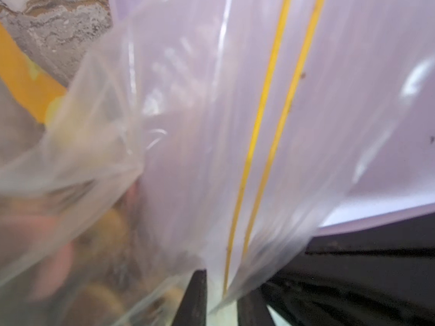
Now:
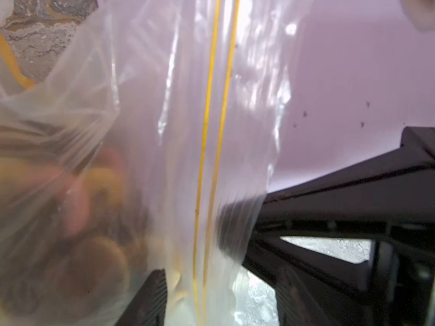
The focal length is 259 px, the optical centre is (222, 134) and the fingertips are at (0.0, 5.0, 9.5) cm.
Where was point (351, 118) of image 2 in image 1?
[421, 131]
